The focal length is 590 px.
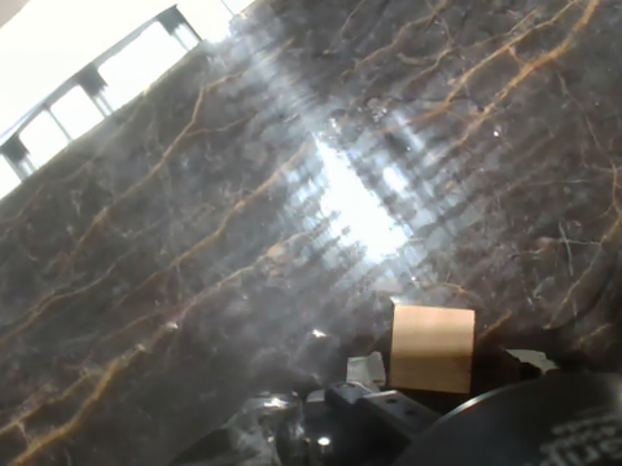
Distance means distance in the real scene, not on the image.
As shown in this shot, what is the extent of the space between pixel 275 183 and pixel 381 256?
0.055 metres

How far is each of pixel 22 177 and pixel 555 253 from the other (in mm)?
227

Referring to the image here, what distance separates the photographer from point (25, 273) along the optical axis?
0.255 metres

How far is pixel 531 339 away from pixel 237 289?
122 mm

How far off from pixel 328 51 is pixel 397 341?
0.127 m

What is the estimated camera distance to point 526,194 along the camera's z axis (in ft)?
0.788

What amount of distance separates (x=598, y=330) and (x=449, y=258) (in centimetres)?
6.6

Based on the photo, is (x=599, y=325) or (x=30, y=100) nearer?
(x=599, y=325)

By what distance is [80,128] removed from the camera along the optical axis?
0.853ft

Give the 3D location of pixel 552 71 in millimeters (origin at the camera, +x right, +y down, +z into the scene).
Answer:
(102, -68, 244)

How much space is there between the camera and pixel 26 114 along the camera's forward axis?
0.862 feet

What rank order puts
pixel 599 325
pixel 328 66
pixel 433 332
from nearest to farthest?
pixel 433 332, pixel 599 325, pixel 328 66

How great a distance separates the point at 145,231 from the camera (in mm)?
253

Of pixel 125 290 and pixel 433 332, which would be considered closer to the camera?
pixel 433 332

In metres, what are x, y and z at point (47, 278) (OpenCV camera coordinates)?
(-0.111, 0.019, 0.254)

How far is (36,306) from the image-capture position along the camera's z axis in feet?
0.831

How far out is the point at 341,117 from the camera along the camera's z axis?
0.821ft

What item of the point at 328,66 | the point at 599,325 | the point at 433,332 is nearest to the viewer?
the point at 433,332

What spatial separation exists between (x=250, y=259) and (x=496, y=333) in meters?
0.106

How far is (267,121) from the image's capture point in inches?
9.96

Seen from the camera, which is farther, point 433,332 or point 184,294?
point 184,294

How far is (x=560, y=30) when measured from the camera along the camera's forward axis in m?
0.246

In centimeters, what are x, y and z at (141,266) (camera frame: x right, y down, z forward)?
(-7.1, 1.4, 25.1)
